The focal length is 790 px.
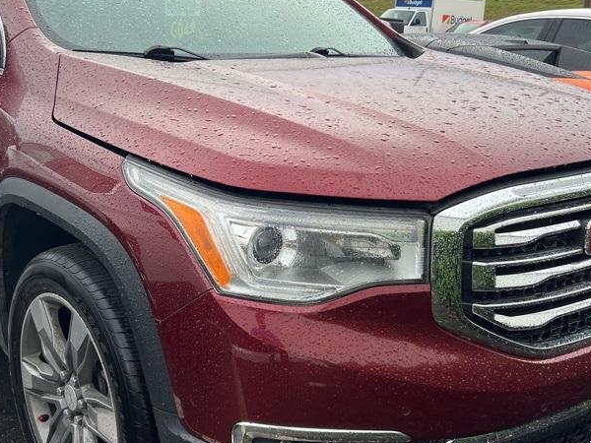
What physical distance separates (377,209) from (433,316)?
271 mm

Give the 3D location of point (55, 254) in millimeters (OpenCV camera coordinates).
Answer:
(-674, 93, 2196)

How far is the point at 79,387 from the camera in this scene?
2.23 m

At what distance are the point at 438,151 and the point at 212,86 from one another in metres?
0.69

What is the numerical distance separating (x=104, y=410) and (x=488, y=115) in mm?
1316

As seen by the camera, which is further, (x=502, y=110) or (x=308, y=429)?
(x=502, y=110)

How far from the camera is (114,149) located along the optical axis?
2049 millimetres

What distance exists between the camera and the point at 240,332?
5.61ft

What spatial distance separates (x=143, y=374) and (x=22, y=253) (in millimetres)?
872

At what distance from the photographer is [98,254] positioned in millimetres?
1997

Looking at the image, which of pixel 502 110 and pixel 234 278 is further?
pixel 502 110

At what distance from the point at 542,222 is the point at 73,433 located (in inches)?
57.0

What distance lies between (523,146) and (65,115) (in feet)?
4.11

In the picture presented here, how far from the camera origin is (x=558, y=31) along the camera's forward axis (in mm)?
7938

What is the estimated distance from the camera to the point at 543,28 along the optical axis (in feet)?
26.6

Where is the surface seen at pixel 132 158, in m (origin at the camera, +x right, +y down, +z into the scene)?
(-0.41, -0.16, 1.99)

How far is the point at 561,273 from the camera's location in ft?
6.35

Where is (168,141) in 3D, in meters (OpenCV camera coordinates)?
(-0.31, -0.20, 1.95)

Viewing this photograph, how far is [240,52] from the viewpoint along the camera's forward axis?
2.90m

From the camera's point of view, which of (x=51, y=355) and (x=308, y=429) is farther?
(x=51, y=355)

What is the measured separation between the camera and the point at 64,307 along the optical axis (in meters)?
2.25
